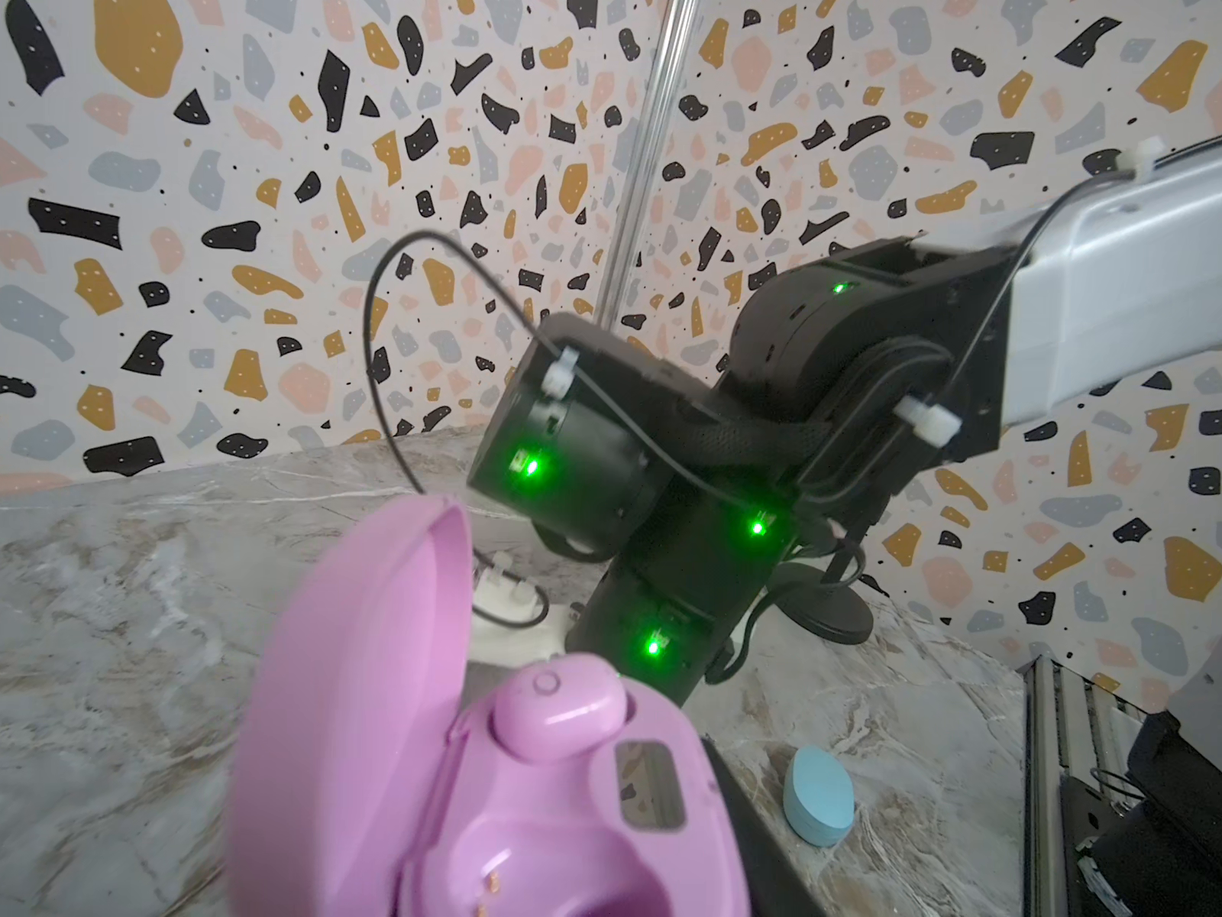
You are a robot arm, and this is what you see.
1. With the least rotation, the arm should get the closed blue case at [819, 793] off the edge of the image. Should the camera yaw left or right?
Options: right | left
left
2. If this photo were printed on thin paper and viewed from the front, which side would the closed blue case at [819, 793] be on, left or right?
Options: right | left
right
